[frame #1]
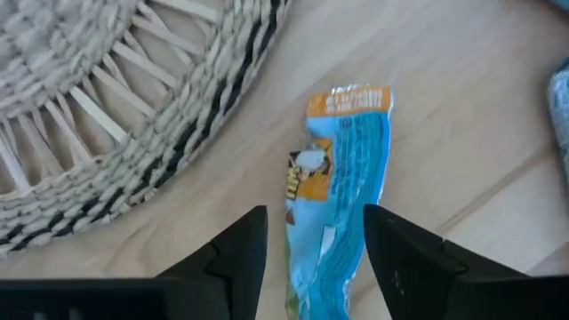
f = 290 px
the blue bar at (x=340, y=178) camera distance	0.126 m
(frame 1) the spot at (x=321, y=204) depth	0.128 m
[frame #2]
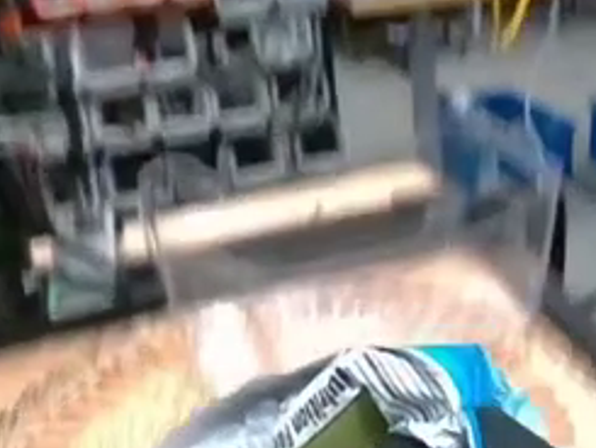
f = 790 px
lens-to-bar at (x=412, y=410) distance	0.097 m
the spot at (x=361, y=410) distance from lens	0.106 m
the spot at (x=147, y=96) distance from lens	2.371 m
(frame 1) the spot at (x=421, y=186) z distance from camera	0.146 m
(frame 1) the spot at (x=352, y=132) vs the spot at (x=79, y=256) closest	the spot at (x=352, y=132)
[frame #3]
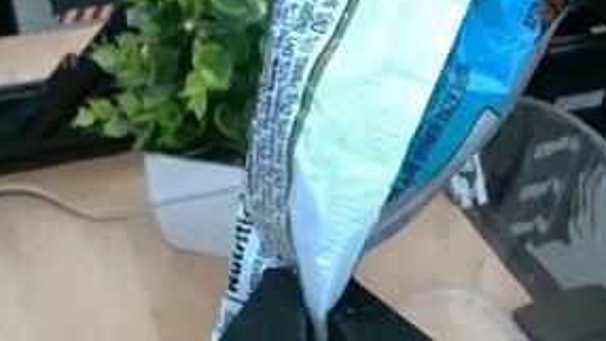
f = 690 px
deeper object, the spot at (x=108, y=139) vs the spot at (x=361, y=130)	the spot at (x=108, y=139)
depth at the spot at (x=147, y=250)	0.372 m
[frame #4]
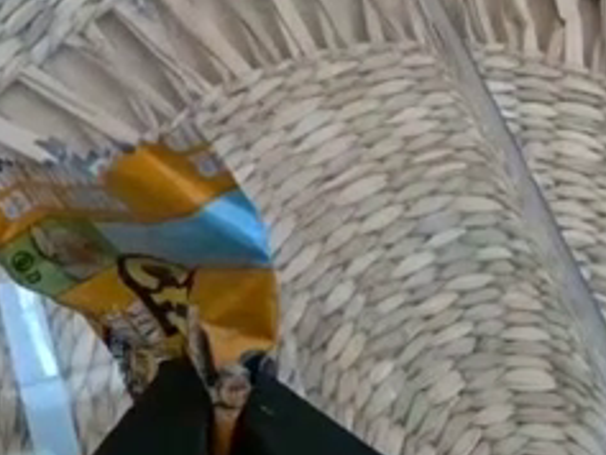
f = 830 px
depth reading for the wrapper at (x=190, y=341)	0.102 m
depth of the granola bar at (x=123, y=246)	0.105 m
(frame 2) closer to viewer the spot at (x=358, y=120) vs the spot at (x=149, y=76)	the spot at (x=149, y=76)
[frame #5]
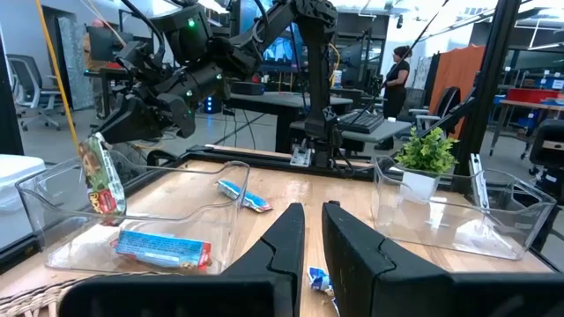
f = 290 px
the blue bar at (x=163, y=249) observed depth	0.360 m
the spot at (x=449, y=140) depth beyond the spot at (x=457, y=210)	0.157 m
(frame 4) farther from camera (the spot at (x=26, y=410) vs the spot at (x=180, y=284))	the spot at (x=26, y=410)
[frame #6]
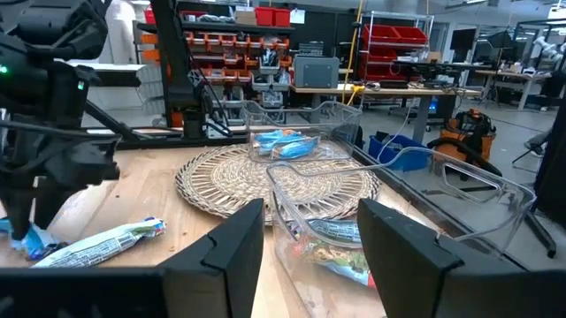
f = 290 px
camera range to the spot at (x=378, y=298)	0.285 m
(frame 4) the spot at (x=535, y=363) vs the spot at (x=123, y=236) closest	the spot at (x=123, y=236)
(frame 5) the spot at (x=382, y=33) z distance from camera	4.561 m
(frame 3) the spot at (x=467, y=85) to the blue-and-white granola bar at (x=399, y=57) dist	0.011 m
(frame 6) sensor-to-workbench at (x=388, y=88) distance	2.805 m
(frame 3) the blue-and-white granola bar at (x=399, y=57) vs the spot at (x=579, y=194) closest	the blue-and-white granola bar at (x=399, y=57)
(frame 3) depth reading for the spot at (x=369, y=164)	0.097 m
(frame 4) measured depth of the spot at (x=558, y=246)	0.234 m
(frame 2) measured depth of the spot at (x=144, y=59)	2.386 m
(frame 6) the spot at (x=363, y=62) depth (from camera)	4.433 m
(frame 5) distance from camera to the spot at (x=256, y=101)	1.255 m
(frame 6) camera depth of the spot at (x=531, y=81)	4.765 m
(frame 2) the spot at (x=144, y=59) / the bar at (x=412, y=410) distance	2.382 m
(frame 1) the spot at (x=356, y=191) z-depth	0.124 m
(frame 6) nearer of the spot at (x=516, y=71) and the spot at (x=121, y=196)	the spot at (x=121, y=196)
